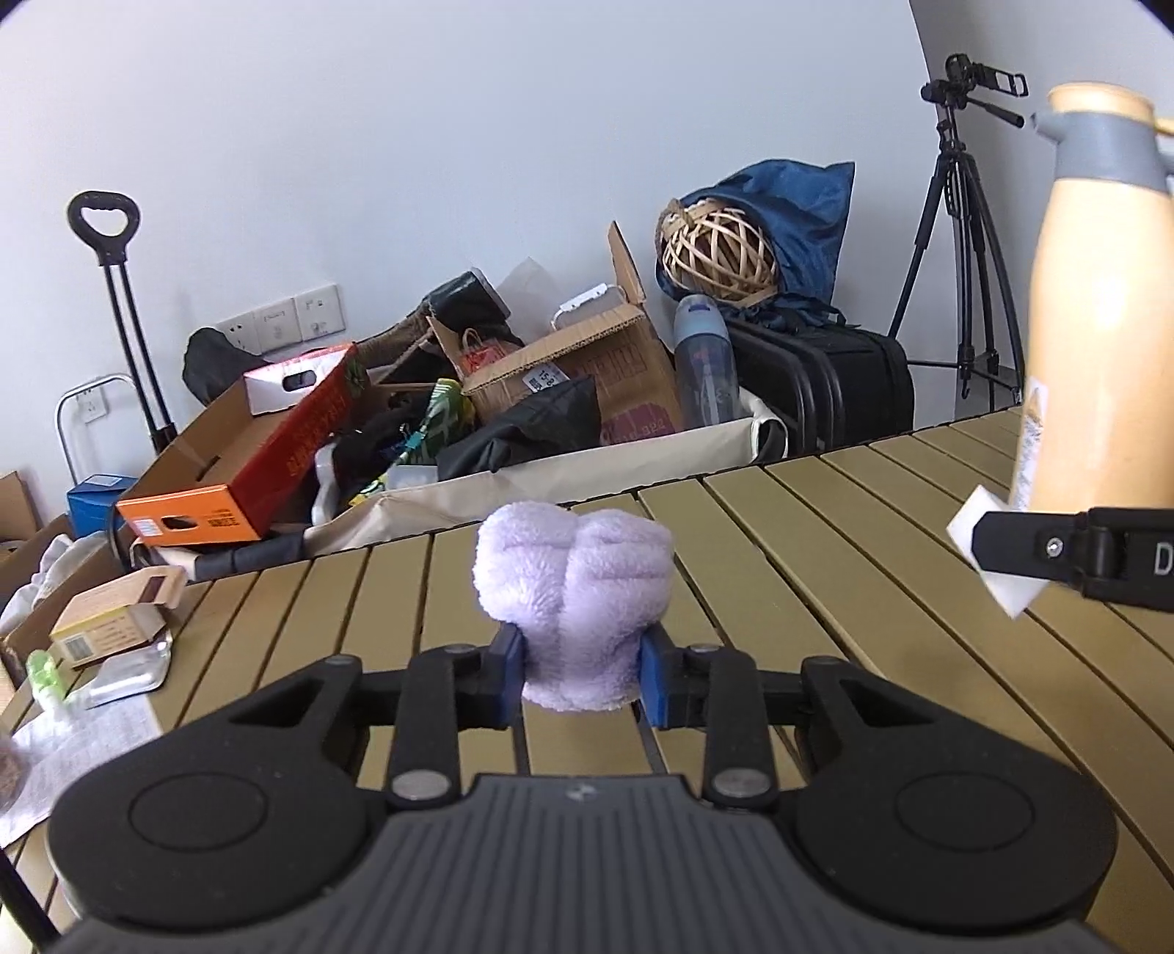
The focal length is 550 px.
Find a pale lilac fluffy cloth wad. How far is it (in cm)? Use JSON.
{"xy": [580, 584], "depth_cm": 13.4}
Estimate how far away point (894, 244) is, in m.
0.98
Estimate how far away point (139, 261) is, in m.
0.74
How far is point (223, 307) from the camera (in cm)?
83.2
